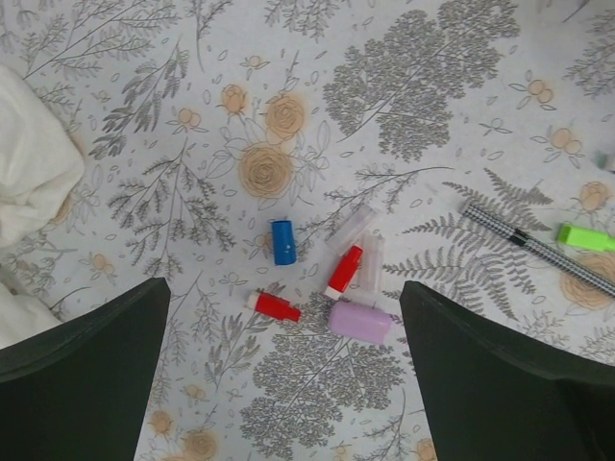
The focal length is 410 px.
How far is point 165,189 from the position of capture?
312 millimetres

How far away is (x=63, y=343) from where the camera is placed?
0.084 meters

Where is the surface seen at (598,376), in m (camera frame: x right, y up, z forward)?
(0.046, -0.023, 0.067)

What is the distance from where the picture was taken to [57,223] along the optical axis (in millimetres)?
328

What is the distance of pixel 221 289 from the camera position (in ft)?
1.049

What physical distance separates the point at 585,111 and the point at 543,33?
0.057 metres

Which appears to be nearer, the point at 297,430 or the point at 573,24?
the point at 573,24

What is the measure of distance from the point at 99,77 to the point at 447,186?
0.266m

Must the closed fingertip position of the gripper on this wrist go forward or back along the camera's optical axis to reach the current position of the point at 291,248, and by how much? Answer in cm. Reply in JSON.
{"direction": "forward", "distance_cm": 14.7}

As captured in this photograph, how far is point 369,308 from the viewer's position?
0.296m

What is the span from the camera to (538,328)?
295 millimetres

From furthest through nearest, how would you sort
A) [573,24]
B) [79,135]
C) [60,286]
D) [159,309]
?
[60,286]
[79,135]
[573,24]
[159,309]

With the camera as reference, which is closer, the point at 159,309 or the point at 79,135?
the point at 159,309

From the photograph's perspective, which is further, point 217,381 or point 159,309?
point 217,381

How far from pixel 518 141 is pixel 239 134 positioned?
19.0 centimetres

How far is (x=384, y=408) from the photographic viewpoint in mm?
320

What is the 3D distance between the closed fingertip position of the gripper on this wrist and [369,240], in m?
0.154

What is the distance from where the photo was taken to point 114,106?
0.306 m

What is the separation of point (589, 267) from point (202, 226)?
10.80 inches

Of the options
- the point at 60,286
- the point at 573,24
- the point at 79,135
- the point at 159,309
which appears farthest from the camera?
the point at 60,286

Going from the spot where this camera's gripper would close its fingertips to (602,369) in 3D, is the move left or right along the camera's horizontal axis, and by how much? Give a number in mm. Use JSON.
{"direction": "right", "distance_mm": 61}

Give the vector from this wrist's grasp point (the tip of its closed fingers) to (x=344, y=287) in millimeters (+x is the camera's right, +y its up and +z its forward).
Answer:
(34, -20, 147)

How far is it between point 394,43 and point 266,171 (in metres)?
0.121

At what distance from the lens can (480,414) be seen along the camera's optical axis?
90mm

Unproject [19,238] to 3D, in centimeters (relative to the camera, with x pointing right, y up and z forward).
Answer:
(-23.2, -0.7, 32.1)

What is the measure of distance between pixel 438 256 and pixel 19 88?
0.330 metres

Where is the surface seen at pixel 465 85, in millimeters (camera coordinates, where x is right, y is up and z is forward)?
(103, 95, 275)
